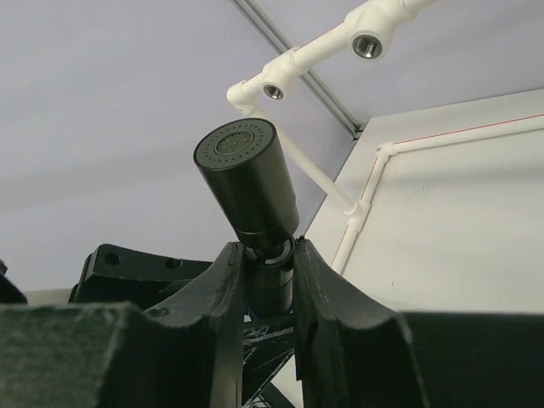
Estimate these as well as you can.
- camera proximity pixel (229,150) vs pixel (417,32): pixel (229,150)
- pixel (73,281) range from camera: 62.9 centimetres
- pixel (529,110) camera distance: 57.6 centimetres
- viewer distance to pixel (334,230): 76.7 centimetres
